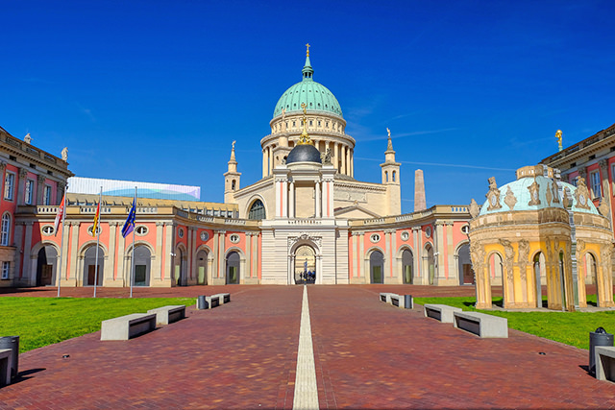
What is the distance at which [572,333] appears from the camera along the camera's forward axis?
1484 cm

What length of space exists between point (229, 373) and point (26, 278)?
46156 millimetres

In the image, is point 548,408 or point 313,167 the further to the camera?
point 313,167

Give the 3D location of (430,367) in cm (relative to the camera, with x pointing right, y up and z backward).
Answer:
(260, -344, -1030)

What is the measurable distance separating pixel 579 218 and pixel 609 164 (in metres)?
26.3

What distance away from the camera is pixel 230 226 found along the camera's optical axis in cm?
5656

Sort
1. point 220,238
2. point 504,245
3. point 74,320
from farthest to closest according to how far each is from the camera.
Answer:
1. point 220,238
2. point 504,245
3. point 74,320

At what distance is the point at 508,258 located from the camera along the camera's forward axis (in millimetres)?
22719

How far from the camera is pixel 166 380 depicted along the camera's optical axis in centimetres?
924

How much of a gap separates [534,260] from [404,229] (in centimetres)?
3111

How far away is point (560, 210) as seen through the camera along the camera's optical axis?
22094 mm

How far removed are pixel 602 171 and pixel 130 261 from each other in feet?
150

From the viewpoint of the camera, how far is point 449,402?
7664mm

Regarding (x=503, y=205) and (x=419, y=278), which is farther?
(x=419, y=278)

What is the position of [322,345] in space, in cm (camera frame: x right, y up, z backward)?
(40, -377, -1304)

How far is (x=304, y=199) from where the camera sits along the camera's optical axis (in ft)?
253

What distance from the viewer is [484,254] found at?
23.5 meters

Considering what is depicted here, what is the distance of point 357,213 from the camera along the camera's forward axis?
235ft

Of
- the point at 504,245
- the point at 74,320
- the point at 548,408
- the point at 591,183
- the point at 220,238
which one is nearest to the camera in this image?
the point at 548,408

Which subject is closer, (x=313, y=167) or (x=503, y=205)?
(x=503, y=205)

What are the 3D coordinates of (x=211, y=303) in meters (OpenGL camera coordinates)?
(-4.87, -5.04, -24.73)

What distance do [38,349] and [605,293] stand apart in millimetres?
23174

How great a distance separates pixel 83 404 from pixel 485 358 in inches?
330
